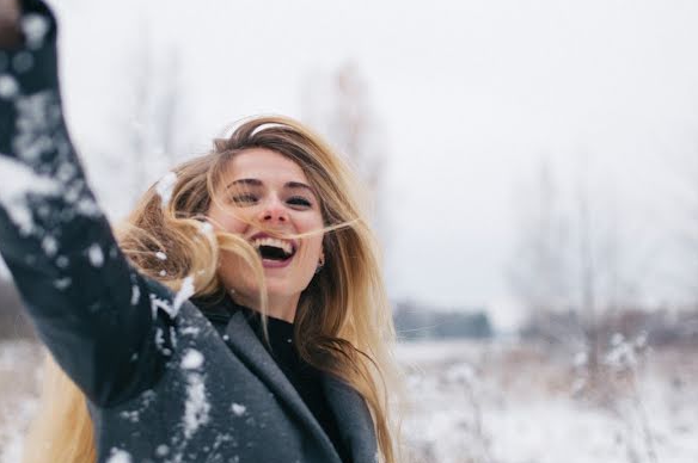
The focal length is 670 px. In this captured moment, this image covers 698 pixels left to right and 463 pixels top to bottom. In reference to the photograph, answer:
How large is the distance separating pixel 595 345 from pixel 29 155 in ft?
48.2

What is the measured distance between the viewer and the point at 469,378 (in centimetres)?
365

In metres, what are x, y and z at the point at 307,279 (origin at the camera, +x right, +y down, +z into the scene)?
(-0.09, 0.11, 1.49)

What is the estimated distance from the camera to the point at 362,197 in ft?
6.15

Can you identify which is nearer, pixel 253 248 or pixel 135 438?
pixel 135 438

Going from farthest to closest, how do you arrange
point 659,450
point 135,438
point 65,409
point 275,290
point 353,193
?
point 659,450 → point 353,193 → point 275,290 → point 65,409 → point 135,438

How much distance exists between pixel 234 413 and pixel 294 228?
0.61 meters

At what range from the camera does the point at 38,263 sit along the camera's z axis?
0.69 m

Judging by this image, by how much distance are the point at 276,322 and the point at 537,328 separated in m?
22.0

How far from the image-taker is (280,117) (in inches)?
66.9

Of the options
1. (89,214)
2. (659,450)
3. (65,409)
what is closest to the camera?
(89,214)

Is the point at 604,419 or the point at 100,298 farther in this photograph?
the point at 604,419

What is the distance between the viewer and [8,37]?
646mm

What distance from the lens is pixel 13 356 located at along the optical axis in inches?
512

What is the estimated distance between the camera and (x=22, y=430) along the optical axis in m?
5.26

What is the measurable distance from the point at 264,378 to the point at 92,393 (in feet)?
1.06

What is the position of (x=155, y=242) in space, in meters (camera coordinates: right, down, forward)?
(-0.37, 0.02, 1.27)

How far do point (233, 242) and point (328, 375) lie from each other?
16.7 inches

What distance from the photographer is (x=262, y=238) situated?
1419 millimetres

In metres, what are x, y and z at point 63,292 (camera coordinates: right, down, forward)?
(-0.31, 0.07, 0.70)

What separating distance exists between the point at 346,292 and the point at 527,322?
21901 mm

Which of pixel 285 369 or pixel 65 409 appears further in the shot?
pixel 285 369

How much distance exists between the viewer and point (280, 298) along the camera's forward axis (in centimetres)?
141
